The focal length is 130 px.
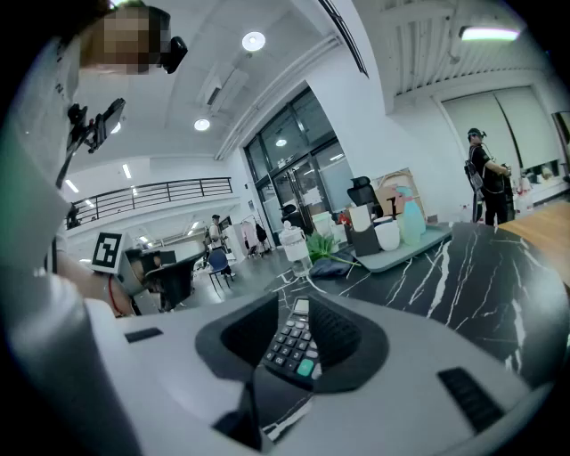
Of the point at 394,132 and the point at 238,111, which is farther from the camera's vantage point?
the point at 238,111

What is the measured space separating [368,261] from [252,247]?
492.8 cm

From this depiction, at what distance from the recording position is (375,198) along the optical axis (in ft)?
6.184

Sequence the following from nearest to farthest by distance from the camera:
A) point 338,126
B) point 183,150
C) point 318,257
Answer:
point 318,257, point 338,126, point 183,150

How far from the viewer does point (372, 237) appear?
41.4 centimetres

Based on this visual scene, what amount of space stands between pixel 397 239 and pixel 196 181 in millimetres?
5502

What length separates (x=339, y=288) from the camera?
31.3cm

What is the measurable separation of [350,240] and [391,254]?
0.250 metres

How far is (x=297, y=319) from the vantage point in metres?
0.223

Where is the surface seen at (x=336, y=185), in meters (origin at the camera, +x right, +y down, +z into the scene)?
(1.274, -1.099, 3.433)

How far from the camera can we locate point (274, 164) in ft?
14.837

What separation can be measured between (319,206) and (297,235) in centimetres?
361.8

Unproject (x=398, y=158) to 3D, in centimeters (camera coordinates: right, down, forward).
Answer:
(217.7, -134.3, 206.8)

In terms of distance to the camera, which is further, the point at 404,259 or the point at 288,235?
the point at 288,235

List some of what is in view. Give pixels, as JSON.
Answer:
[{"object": "calculator", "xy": [289, 345]}]

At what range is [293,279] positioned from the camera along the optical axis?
1.529 ft

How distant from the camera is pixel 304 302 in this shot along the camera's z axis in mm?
250

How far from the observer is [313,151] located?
3.533 meters
